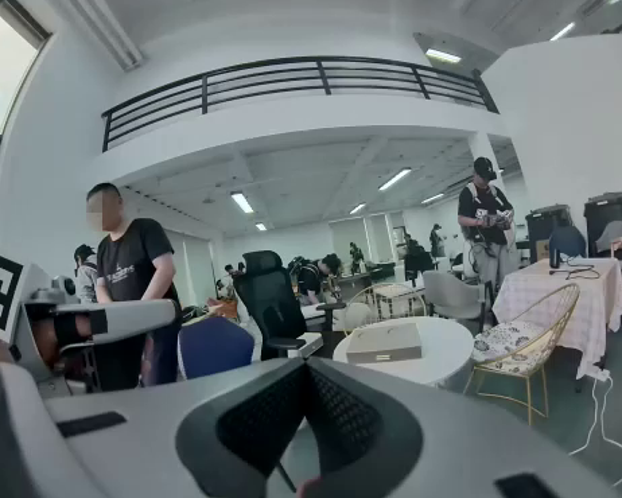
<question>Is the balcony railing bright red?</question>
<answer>No, it's black.</answer>
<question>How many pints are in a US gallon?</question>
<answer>Eight pints.</answer>
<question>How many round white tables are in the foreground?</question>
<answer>There is one round white table.</answer>
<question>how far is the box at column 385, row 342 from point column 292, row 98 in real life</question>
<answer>246 cm</answer>
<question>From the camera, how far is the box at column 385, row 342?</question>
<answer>61 cm</answer>
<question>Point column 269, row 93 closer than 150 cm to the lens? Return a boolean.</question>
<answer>False</answer>
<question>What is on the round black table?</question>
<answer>The round table is white; a flat box is on it.</answer>
